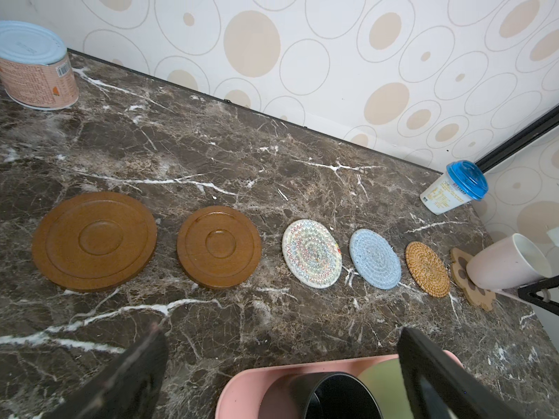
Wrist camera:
Q1. In three-dimensional space, how far apart are the light green mug at pixel (381, 377) and the paw-shaped coaster at pixel (475, 297)?
A1. roughly 353 millimetres

Q2. In three-dimensional space, how far apart are the black mug at pixel (335, 395) and the surface at (359, 303)?
A2. roughly 153 millimetres

Q3. In three-dimensional space, how far apart are the surface at (177, 76) and the surface at (311, 276)?
A3. roughly 436 millimetres

Q4. In three-dimensional space, how far apart are the surface at (456, 276) and the surface at (103, 40)?
A4. roughly 786 millimetres

